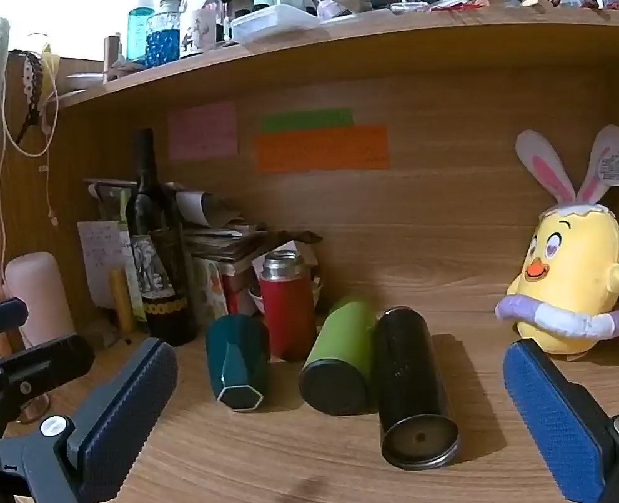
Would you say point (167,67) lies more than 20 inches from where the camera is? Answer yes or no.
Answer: no
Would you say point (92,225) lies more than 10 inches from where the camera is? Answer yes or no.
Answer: yes
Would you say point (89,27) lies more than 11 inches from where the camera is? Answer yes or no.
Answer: yes
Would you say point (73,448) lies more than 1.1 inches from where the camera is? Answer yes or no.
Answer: yes
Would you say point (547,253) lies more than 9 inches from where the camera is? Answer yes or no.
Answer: yes
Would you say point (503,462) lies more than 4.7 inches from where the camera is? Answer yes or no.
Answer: yes
